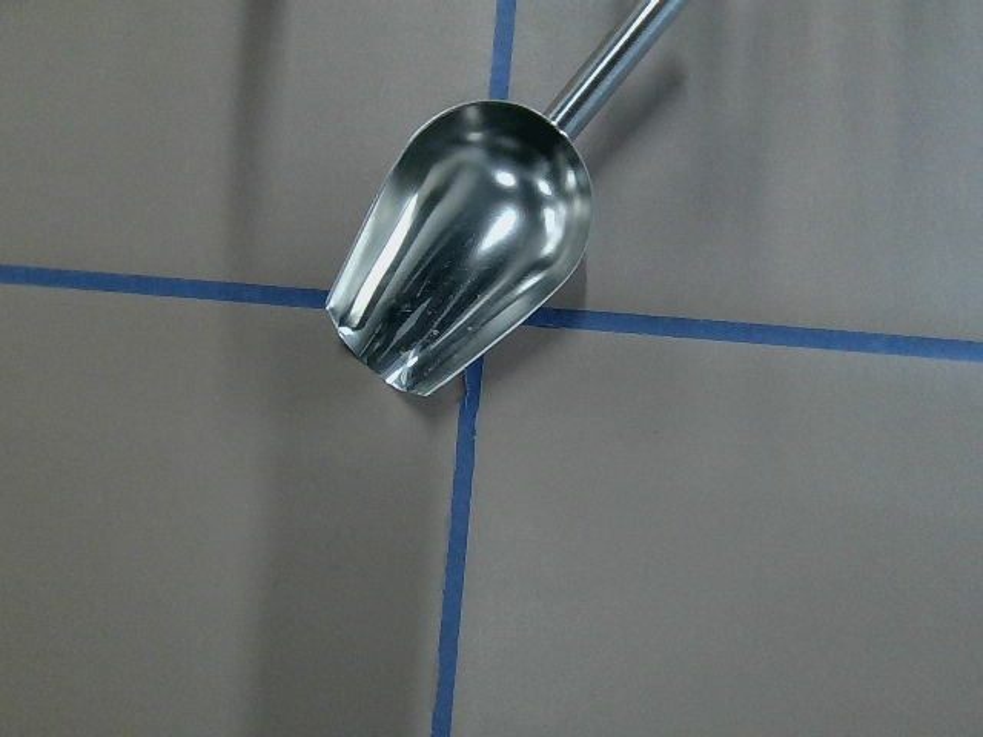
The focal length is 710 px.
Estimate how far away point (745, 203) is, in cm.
36.0
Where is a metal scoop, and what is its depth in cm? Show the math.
Pixel: (472, 234)
Edge pixels: (423, 129), (589, 222)
Size in pixels = sqrt((589 - 423)**2 + (222 - 129)**2) = 190 px
Real size ~ 8.8 cm
Distance from the camera = focal length * real size / size in pixels = 710 * 8.8 / 190 = 32.9 cm
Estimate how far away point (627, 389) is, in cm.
36.2
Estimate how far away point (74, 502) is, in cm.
37.8
